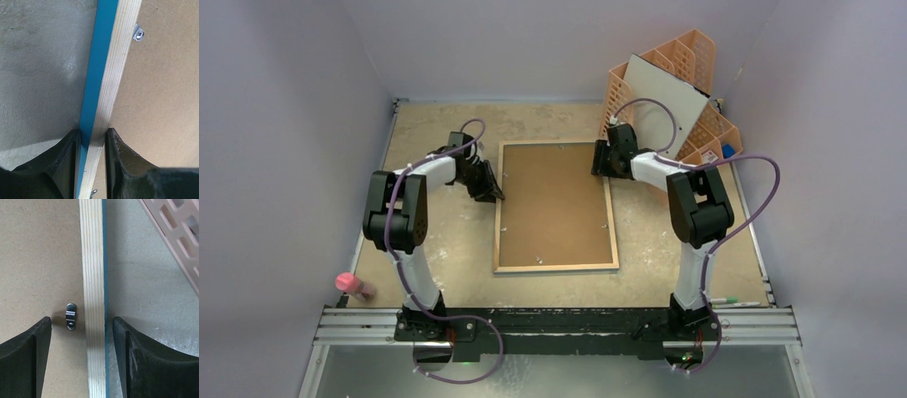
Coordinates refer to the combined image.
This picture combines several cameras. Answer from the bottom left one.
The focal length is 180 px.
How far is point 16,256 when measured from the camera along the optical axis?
0.497 ft

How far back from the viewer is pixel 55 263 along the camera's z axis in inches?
5.84

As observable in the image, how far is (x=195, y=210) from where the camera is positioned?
0.282 feet

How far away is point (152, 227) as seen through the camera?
135mm

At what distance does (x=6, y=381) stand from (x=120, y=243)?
117 mm

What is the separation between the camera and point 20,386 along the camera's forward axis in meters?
0.073

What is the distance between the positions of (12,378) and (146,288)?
11.2 cm

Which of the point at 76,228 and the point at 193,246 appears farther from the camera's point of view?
the point at 76,228

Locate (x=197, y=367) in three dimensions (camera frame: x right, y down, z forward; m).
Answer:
(0.024, 0.017, 0.046)

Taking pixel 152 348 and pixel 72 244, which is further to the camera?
pixel 72 244

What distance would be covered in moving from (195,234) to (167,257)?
38 mm

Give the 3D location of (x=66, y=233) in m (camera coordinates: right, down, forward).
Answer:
(-0.026, -0.051, 0.141)

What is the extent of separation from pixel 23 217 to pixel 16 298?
0.233 ft

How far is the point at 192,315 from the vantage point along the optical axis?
0.144 metres

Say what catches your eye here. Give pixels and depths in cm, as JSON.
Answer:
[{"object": "small metal clip", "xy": [70, 316], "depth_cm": 15.3}]

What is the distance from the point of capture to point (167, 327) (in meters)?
0.149

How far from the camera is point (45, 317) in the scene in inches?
5.42

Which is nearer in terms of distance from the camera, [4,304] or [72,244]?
[72,244]
